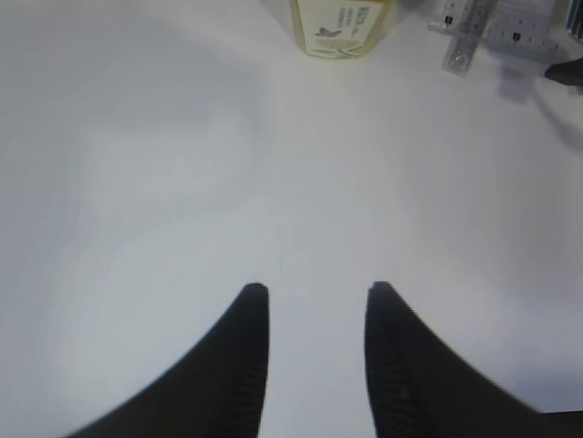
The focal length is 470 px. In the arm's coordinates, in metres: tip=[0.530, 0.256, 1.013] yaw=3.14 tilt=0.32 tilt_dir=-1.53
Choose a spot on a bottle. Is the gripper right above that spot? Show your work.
Bottle: pixel (339, 10)
Spot straight below the gripper: (317, 217)
Error right in the image ≈ 0.011 m
Error up in the image ≈ 0.121 m
Image right, in the arm's axes = (cos(yaw), sin(yaw)) = (cos(3.14), sin(3.14)) = (-1.000, 0.002)
Image up, in the arm's axes = (-sin(yaw), cos(yaw)) = (-0.002, -1.000)
Move = error right × image right + error up × image up = 0.011 × (-1.000, 0.002) + 0.121 × (-0.002, -1.000) = (-0.011, -0.121) m
New position = tip + move = (0.530, 0.256) + (-0.011, -0.121) = (0.519, 0.135) m
Distance to move = √((-0.011)² + (-0.121)²) = 0.121 m
Lined up (within 0.02 m)? 0.121 ≥ 0.02, so no
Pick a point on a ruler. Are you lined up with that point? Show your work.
Ruler: pixel (477, 19)
Spot straight below the gripper: (317, 217)
Error right in the image ≈ 0.119 m
Error up in the image ≈ 0.148 m
Image right, in the arm's axes = (cos(yaw), sin(yaw)) = (cos(3.14), sin(3.14)) = (-1.000, 0.002)
Image up, in the arm's axes = (-sin(yaw), cos(yaw)) = (-0.002, -1.000)
Move = error right × image right + error up × image up = 0.119 × (-1.000, 0.002) + 0.148 × (-0.002, -1.000) = (-0.119, -0.148) m
New position = tip + move = (0.530, 0.256) + (-0.119, -0.148) = (0.411, 0.108) m
Distance to move = √((-0.119)² + (-0.148)²) = 0.190 m
Lined up (within 0.02 m)? 0.190 ≥ 0.02, so no
